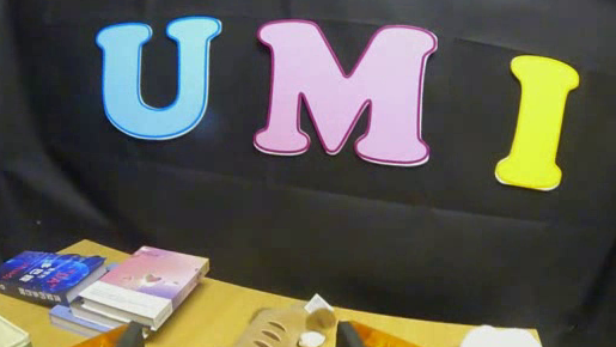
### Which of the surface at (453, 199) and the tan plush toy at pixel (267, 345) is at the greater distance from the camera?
The surface at (453, 199) lies farther out.

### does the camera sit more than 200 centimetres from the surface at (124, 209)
no

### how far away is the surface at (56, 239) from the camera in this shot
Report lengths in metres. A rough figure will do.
Around 1.00 metres.

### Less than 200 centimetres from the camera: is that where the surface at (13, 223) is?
yes

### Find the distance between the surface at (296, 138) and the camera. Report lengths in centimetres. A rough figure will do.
Its depth is about 78 centimetres.

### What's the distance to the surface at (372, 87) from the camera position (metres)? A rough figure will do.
It's 0.73 metres away.

